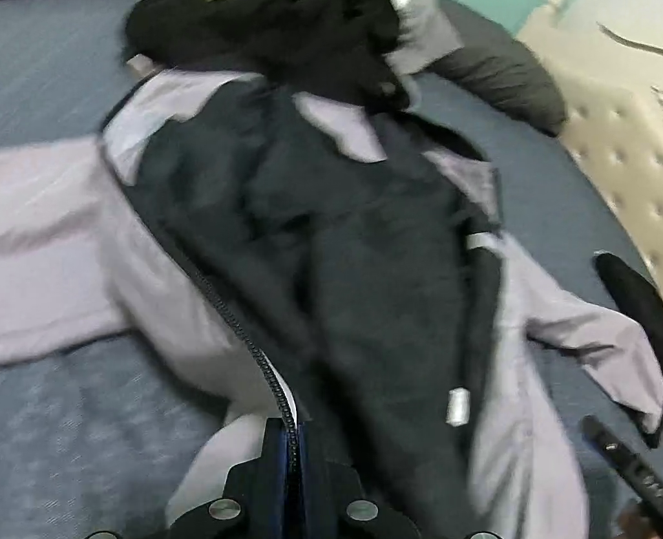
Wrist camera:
- Which sits closer to the camera, the spot at <623, 386> or the spot at <574, 106>, in this frame? Reply in plain English.
- The spot at <623, 386> is closest.
- What's the z-distance of the spot at <478, 269> from the camera? Reply in plain English.
- About 14.1 inches from the camera.
- What is the direct line distance between the spot at <623, 386> and the spot at <160, 512>? Reply in plain English.
- Somewhere around 23.6 inches.
- What distance is there between the spot at <446, 181> and the spot at <450, 311>? Reply in plain English.
- About 7.8 inches, straight-line.
- Judging by depth only, is the spot at <309, 537> nearer to the viewer than the spot at <446, 181>?
- Yes
- distance camera the spot at <160, 512>
Reply in plain English.
- The depth is 6.7 inches.
- what depth is the spot at <450, 311> at
Reply in plain English.
- The camera is 12.9 inches from the spot at <450, 311>.
